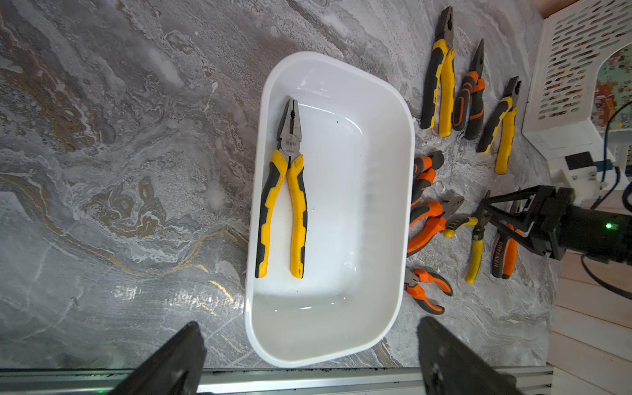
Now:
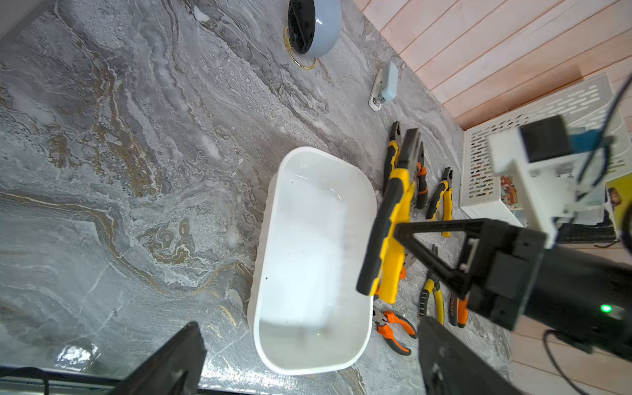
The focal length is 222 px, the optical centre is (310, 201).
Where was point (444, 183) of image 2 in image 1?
[507, 100]
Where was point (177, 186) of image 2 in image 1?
[124, 132]
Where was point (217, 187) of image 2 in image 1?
[184, 129]
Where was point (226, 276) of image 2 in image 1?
[214, 247]
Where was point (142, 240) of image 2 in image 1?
[89, 210]
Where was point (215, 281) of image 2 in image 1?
[199, 254]
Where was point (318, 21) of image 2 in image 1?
out of view
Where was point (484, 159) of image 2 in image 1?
[571, 60]
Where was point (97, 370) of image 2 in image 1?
[70, 364]
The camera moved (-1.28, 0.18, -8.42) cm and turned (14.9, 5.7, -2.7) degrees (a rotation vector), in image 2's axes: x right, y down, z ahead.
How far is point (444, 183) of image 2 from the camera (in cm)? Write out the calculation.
In image 1: (507, 100)
Lens distortion: small
Corrected for the turn = (507, 100) rotated by (-14.9, -5.7, 2.7) degrees = (462, 176)
Shift in x = 462 − 444 = 18 px
Pixels from centre = 462 − 310 = 152 px
Depth = (focal length × move right − pixels from centre × move ahead) / shift = (222 × (-1.28) − 152 × (-8.42)) / 18 = (-284.16 − (-1279.84)) / 18 = 995.68 / 18 = 55.3 cm
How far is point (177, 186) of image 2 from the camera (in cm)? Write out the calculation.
In image 1: (124, 132)
Lens distortion: small
Corrected for the turn = (124, 132) rotated by (-14.9, -5.7, 2.7) degrees = (97, 179)
Shift in x = 97 − 177 = -80 px
Pixels from centre = 97 − 310 = -213 px
Depth = (focal length × move right − pixels from centre × move ahead) / shift = (222 × (-1.28) − (-213) × (-8.42)) / (-80) = (-284.16 − 1793.46) / (-80) = -2077.62 / (-80) = 26.0 cm
